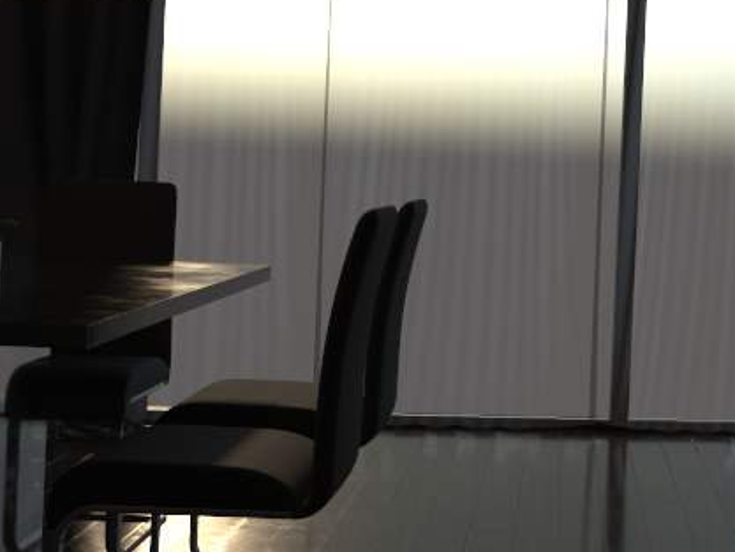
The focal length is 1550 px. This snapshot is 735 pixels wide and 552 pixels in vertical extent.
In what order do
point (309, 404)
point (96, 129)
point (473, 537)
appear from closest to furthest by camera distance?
point (309, 404) < point (473, 537) < point (96, 129)

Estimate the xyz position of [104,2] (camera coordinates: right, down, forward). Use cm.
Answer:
(-96, -102, 597)

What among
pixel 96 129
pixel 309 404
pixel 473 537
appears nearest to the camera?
pixel 309 404

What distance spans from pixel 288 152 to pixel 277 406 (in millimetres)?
2708

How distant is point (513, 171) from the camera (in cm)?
620

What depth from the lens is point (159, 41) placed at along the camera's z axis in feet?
20.3

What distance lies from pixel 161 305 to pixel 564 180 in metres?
3.28

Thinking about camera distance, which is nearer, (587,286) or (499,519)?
(499,519)

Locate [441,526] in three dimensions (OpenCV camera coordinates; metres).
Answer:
(0.22, 0.73, 4.60)

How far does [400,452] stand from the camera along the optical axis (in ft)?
18.9

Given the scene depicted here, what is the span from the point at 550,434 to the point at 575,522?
152 cm

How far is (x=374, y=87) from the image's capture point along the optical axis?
6.11 metres

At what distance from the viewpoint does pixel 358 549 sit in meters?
4.33

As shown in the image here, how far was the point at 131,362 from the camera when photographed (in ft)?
14.1

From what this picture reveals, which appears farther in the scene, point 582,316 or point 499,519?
point 582,316

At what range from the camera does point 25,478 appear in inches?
153

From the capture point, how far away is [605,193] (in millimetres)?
6165

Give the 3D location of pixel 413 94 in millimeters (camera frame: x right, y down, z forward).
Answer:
(181, -723, 6205)

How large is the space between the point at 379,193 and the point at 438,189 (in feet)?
0.75

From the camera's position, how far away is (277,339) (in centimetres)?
623

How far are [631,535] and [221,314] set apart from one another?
229 cm

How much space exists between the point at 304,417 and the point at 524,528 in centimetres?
121

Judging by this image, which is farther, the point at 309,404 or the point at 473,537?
the point at 473,537
